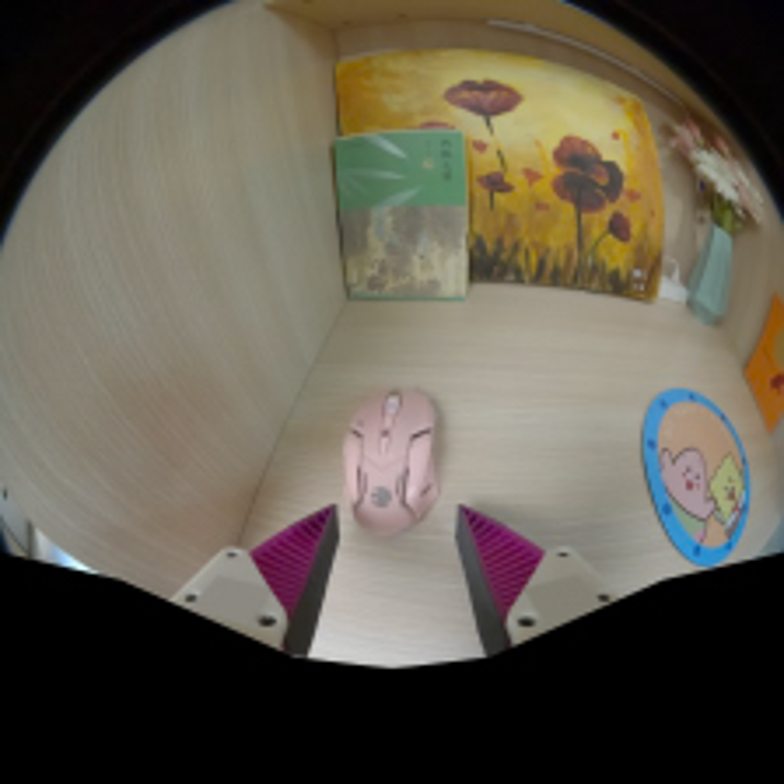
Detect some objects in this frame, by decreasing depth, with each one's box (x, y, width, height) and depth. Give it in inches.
1. green book: [336, 130, 133, 171], 13.6 in
2. pink computer mouse: [343, 392, 95, 144], 7.8 in

